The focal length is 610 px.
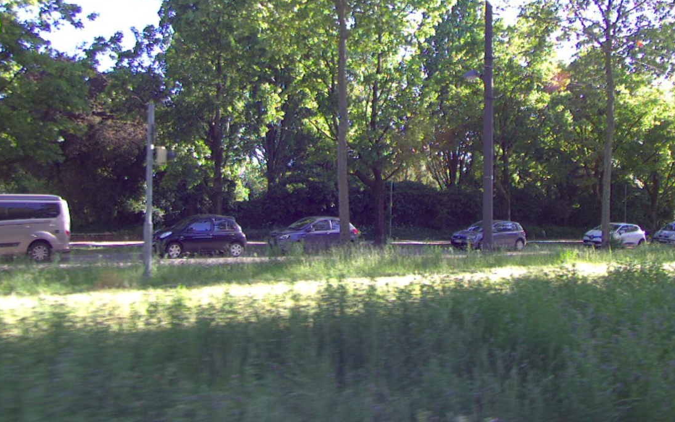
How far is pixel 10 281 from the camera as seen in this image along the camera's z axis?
1030 cm

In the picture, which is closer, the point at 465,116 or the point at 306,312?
the point at 306,312

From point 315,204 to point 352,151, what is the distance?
8.83 meters

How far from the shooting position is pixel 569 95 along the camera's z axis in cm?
3719

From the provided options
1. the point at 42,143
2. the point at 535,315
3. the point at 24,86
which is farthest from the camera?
the point at 24,86

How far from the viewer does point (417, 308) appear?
5.03 metres

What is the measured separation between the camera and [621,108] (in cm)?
3585

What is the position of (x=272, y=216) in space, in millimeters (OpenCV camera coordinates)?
(-3927, 314, 36067)

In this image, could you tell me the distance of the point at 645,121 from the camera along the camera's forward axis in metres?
36.3

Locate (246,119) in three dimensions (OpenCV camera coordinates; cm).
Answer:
(-403, -384, 2637)

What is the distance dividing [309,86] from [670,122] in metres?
22.2

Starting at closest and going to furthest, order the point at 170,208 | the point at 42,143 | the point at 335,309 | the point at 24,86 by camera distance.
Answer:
the point at 335,309 → the point at 42,143 → the point at 24,86 → the point at 170,208

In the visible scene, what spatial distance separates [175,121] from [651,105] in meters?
27.6

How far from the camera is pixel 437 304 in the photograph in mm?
5494

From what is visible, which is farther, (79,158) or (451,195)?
(451,195)

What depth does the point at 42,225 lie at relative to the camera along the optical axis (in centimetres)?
1889

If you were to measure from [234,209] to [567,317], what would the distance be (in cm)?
3025

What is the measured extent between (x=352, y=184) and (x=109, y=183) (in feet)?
51.5

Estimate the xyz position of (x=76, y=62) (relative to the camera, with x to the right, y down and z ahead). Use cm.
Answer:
(-975, -532, 2202)

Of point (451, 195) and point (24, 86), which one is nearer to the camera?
point (24, 86)

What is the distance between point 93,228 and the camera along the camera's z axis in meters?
30.5

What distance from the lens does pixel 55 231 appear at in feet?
62.7

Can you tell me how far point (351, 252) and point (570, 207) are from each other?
42929 mm
